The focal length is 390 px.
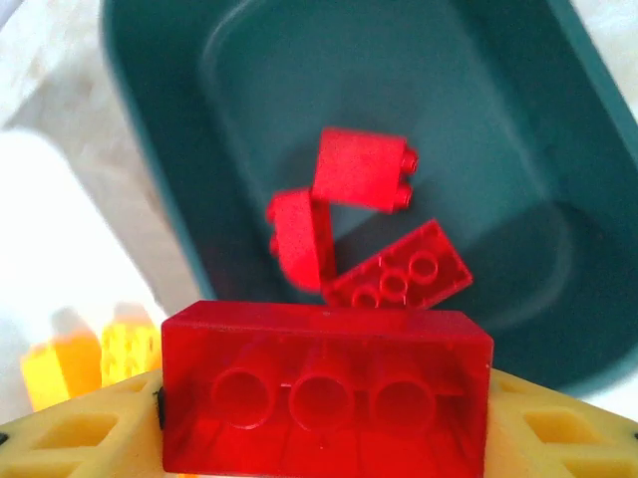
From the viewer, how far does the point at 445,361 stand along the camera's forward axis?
72mm

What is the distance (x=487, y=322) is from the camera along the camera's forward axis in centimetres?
19.1

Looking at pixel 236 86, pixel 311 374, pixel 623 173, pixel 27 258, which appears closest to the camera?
pixel 311 374

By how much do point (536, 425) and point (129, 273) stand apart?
175 mm

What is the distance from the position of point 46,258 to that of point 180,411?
25.8 centimetres

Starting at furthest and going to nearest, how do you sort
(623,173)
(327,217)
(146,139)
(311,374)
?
1. (327,217)
2. (146,139)
3. (623,173)
4. (311,374)

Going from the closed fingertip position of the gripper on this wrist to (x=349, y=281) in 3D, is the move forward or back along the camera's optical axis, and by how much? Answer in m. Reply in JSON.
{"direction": "forward", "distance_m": 0.096}

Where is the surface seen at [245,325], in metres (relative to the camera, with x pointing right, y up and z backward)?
(-0.014, -0.016, -0.076)

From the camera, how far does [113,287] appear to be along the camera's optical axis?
10.19 inches

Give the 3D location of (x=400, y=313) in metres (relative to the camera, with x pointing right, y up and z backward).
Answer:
(0.018, -0.016, -0.089)

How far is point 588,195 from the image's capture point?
0.508 ft

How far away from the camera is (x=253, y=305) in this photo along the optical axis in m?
0.092

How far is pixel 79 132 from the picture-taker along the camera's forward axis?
267mm

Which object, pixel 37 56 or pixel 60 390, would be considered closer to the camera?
pixel 60 390

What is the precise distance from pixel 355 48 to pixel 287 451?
0.196 meters

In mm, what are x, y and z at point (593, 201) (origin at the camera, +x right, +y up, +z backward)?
(108, 16, -153)

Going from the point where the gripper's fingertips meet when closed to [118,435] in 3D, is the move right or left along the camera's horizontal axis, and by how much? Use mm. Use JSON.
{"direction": "left", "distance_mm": 33}

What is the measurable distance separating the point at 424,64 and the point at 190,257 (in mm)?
147

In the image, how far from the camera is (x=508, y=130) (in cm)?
18.5

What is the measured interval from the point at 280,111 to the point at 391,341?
0.177 meters

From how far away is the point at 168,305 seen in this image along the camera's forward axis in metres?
0.186

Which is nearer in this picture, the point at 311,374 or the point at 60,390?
the point at 311,374

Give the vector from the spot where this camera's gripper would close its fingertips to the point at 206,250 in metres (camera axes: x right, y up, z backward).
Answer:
(-0.051, 0.032, -0.081)

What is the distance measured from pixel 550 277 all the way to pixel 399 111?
109 millimetres

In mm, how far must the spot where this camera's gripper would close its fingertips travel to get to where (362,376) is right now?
24

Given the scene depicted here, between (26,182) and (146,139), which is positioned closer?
(146,139)

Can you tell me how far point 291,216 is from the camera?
187 mm
